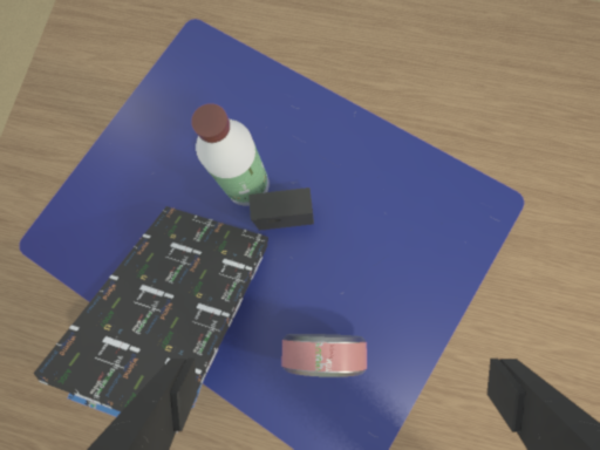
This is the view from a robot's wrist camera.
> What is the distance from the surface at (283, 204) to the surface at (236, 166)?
7.8 cm
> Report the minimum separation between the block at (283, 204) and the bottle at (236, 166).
0.6 cm
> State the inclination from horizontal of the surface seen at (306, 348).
23°
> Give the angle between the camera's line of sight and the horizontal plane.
77°
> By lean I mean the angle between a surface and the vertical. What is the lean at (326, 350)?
87°
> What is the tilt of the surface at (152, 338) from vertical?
57°
